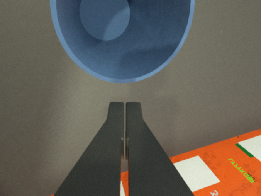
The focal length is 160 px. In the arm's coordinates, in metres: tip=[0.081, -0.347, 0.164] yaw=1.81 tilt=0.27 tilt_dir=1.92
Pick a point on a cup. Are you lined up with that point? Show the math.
Cup: pixel (122, 28)
Where the gripper would land: (100, 61)
Error right in the image ≈ 0.028 m
Error up in the image ≈ 0.039 m
Image right, in the arm's axes = (cos(yaw), sin(yaw)) = (cos(1.81), sin(1.81)) = (-0.237, 0.972)
Image up, in the arm's axes = (-sin(yaw), cos(yaw)) = (-0.972, -0.237)
Move = error right × image right + error up × image up = 0.028 × (-0.237, 0.972) + 0.039 × (-0.972, -0.237) = (-0.045, 0.018) m
Target = tip + move = (0.081, -0.347) + (-0.045, 0.018) = (0.036, -0.329) m
Length of the move = √((-0.045)² + 0.018²) = 0.048 m
Lined up (within 0.02 m)? 0.048 ≥ 0.02, so no
